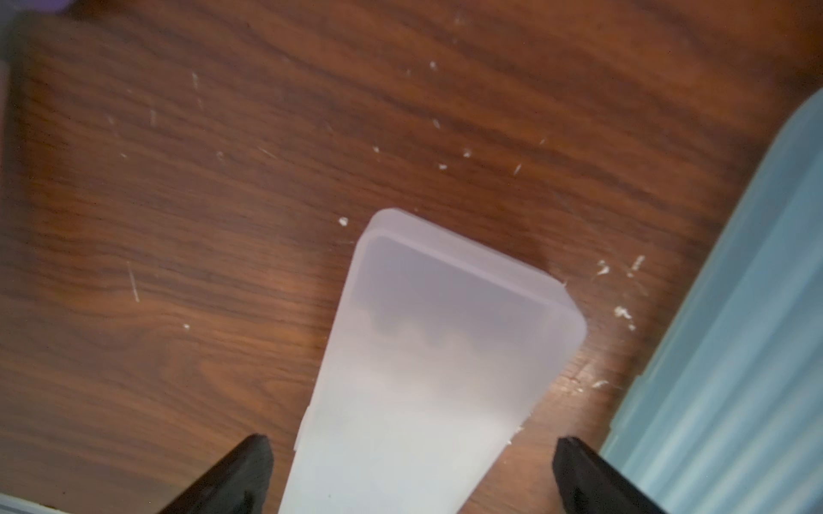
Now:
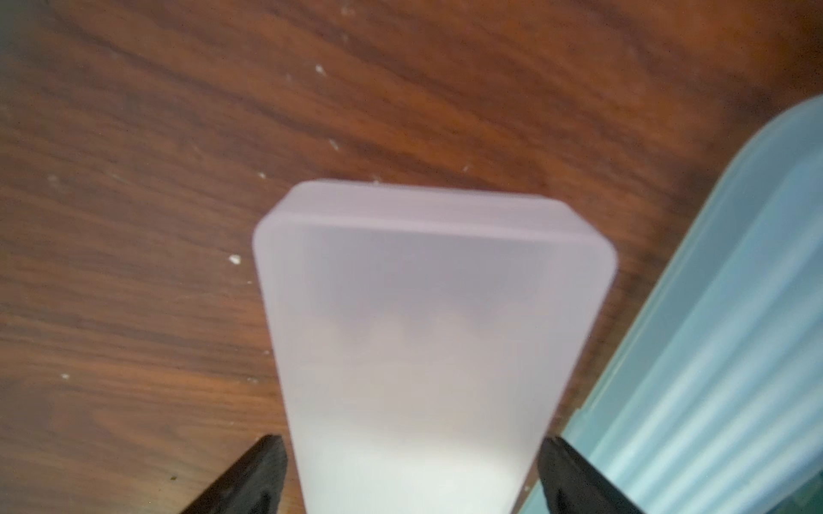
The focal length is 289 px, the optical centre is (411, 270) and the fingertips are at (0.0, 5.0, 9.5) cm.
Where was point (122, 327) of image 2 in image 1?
[242, 281]
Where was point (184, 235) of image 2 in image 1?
[307, 200]
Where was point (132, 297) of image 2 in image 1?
[256, 254]
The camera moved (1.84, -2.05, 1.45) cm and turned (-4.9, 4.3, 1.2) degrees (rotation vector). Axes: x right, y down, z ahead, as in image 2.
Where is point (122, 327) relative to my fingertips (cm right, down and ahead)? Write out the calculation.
In image 1: (242, 281)
Lens distortion: small
Without the rotation = (242, 281) rotated by (4.9, -4.3, -1.2) degrees = (212, 260)
Shift in x = 212 − 122 = 90 px
Pixels from centre = 212 − 411 = -199 px
Depth = (focal length × move right − pixels from centre × move ahead) / shift = (289 × 1.84 − (-199) × 1.45) / 90 = (531.76 − (-288.55)) / 90 = 820.31 / 90 = 9.1 cm
Right of the camera ≈ -9.2 cm
Down from the camera ≈ 1.6 cm
Offset = (right, down, depth) − fingertips = (-9.2, 1.6, 9.1) − (0.0, 5.0, 9.5) = (-9.2, -3.4, -0.4) cm
Between the fingers? no
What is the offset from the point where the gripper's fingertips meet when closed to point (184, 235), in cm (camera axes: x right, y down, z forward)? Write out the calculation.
In image 1: (307, 200)
Lens distortion: small
Without the rotation = (307, 200) rotated by (4.9, -4.3, -1.2) degrees = (277, 173)
Shift in x = 277 − 184 = 93 px
Pixels from centre = 277 − 411 = -134 px
Depth = (focal length × move right − pixels from centre × move ahead) / shift = (289 × 1.84 − (-134) × 1.45) / 93 = (531.76 − (-194.3)) / 93 = 726.06 / 93 = 7.8 cm
Right of the camera = (x − centre x) × depth / focal length = (184 − 411) × 7.8 / 289 = -6.1 cm
Down from the camera = (y − centre y) × depth / focal length = (235 − 270) × 7.8 / 289 = -0.9 cm
Offset = (right, down, depth) − fingertips = (-6.1, -0.9, 7.8) − (0.0, 5.0, 9.5) = (-6.1, -5.9, -1.7) cm
Between the fingers? no
